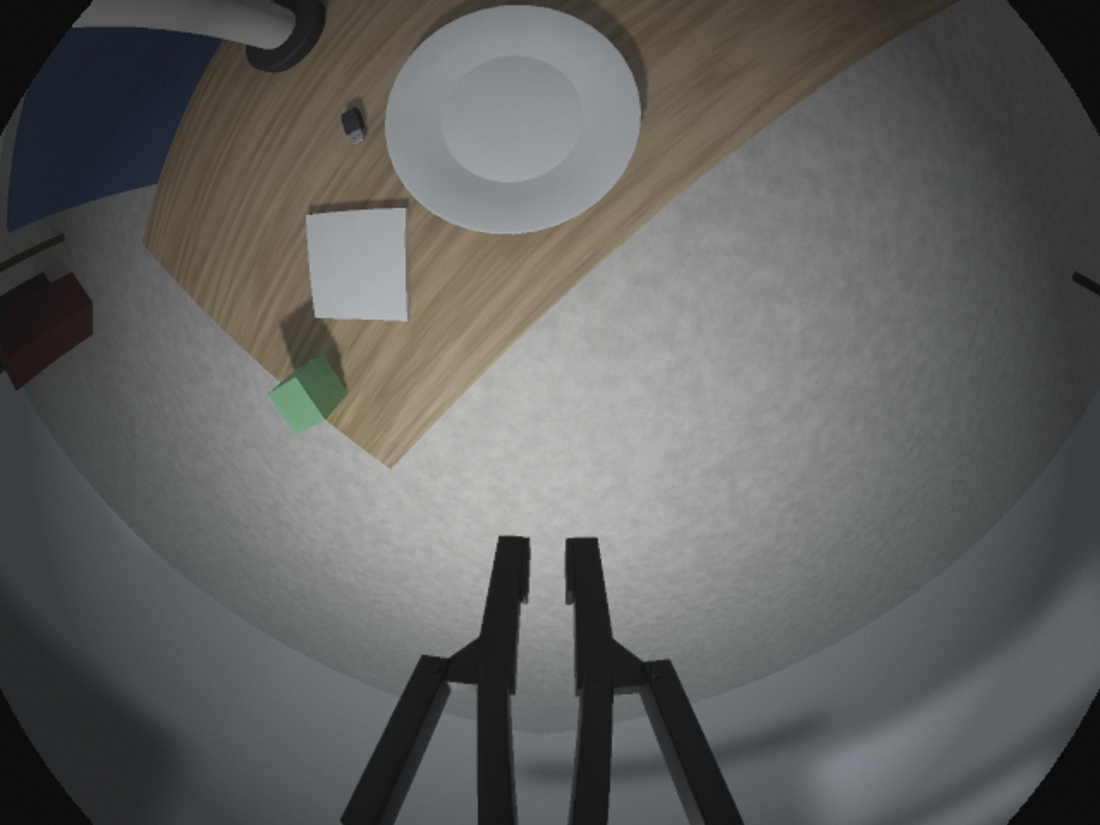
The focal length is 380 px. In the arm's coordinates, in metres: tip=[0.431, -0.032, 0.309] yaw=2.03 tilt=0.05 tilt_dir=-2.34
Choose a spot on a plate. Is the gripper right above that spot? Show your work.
Plate: at (513, 119)
Going straight down, the gripper lands at: (557, 301)
Error right in the image: about -0.038 m
Error up in the image: about 0.165 m
Image right, in the arm's axes = (cos(yaw), sin(yaw)) = (cos(2.03), sin(2.03)) = (-0.443, 0.896)
Image up, in the arm's axes = (-sin(yaw), cos(yaw)) = (-0.896, -0.443)
Move = error right * image right + error up * image up = -0.038 * (-0.443, 0.896) + 0.165 * (-0.896, -0.443) = (-0.131, -0.107) m
Goal = tip + move = (0.431, -0.032) + (-0.131, -0.107) = (0.300, -0.139) m
Length of the move = sqrt((-0.131)^2 + (-0.107)^2) = 0.169 m
Lined up (within 0.02 m)? 0.169 >= 0.02, so no
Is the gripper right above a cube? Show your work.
Cube: at (308, 394)
Going straight down, the gripper lands at: (557, 301)
Error right in the image: about -0.248 m
Error up in the image: about -0.069 m
Image right, in the arm's axes = (cos(yaw), sin(yaw)) = (cos(2.03), sin(2.03)) = (-0.443, 0.896)
Image up, in the arm's axes = (-sin(yaw), cos(yaw)) = (-0.896, -0.443)
Move = error right * image right + error up * image up = -0.248 * (-0.443, 0.896) + (-0.069) * (-0.896, -0.443) = (0.172, -0.192) m
Goal = tip + move = (0.431, -0.032) + (0.172, -0.192) = (0.603, -0.224) m
Length of the move = sqrt(0.172^2 + (-0.192)^2) = 0.258 m
Lined up (within 0.02 m)? 0.258 >= 0.02, so no
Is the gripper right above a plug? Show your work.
Plug: at (353, 124)
Going straight down, the gripper lands at: (557, 301)
Error right in the image: about -0.179 m
Error up in the image: about 0.180 m
Image right, in the arm's axes = (cos(yaw), sin(yaw)) = (cos(2.03), sin(2.03)) = (-0.443, 0.896)
Image up, in the arm's axes = (-sin(yaw), cos(yaw)) = (-0.896, -0.443)
Move = error right * image right + error up * image up = -0.179 * (-0.443, 0.896) + 0.180 * (-0.896, -0.443) = (-0.082, -0.240) m
Goal = tip + move = (0.431, -0.032) + (-0.082, -0.240) = (0.349, -0.272) m
Length of the move = sqrt((-0.082)^2 + (-0.240)^2) = 0.254 m
Lined up (within 0.02 m)? 0.254 >= 0.02, so no
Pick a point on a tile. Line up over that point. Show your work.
Tile: at (360, 263)
Going straight down, the gripper lands at: (557, 301)
Error right in the image: about -0.185 m
Error up in the image: about 0.046 m
Image right, in the arm's axes = (cos(yaw), sin(yaw)) = (cos(2.03), sin(2.03)) = (-0.443, 0.896)
Image up, in the arm's axes = (-sin(yaw), cos(yaw)) = (-0.896, -0.443)
Move = error right * image right + error up * image up = -0.185 * (-0.443, 0.896) + 0.046 * (-0.896, -0.443) = (0.041, -0.186) m
Goal = tip + move = (0.431, -0.032) + (0.041, -0.186) = (0.472, -0.218) m
Length of the move = sqrt(0.041^2 + (-0.186)^2) = 0.190 m
Lined up before the move (within 0.02 m)? 0.190 >= 0.02, so no
